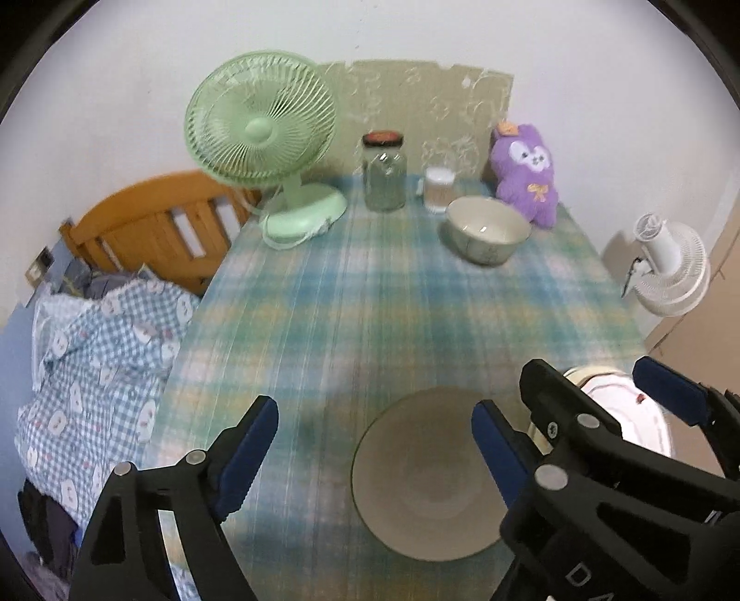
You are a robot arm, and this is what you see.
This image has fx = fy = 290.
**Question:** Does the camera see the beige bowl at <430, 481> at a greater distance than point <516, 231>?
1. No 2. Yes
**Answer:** 1. No

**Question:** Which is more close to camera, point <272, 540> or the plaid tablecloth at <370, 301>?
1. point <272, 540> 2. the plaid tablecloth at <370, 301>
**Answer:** 1. point <272, 540>

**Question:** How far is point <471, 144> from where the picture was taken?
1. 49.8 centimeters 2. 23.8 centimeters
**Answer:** 1. 49.8 centimeters

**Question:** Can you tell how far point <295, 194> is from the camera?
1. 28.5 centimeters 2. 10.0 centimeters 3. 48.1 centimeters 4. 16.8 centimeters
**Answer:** 3. 48.1 centimeters

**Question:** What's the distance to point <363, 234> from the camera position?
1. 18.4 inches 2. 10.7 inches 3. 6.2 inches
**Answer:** 1. 18.4 inches

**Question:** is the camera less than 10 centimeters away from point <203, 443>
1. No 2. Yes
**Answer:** 1. No

